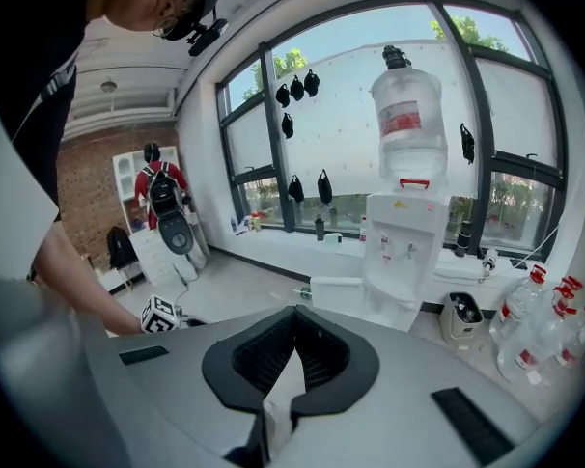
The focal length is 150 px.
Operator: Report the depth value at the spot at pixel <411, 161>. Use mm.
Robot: Roughly 385 mm.
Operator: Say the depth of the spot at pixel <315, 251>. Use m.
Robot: Somewhere near 1.168 m.
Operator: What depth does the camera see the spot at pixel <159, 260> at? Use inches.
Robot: About 65.6 in.
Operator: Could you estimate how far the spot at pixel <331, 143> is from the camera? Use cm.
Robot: Roughly 109.5 cm from the viewpoint.
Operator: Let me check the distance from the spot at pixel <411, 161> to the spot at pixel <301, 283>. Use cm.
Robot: Best guess: 127.0 cm.
